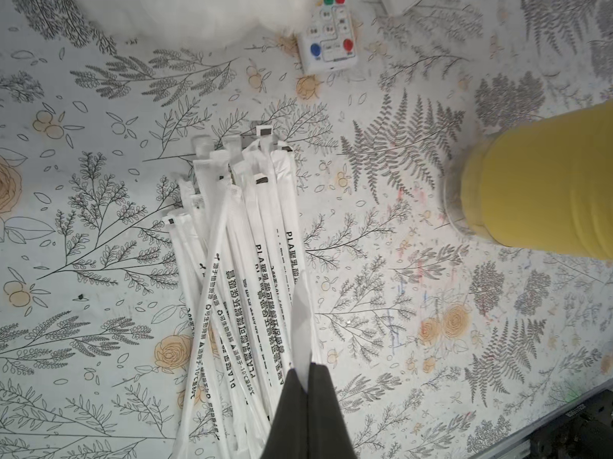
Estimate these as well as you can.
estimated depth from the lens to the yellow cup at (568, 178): 0.184 m.
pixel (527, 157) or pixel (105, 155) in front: Pixel (105, 155).
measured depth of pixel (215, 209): 0.195 m.
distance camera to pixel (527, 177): 0.209 m.
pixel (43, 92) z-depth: 0.167 m.
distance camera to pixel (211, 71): 0.199 m.
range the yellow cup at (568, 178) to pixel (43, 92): 0.359 m.
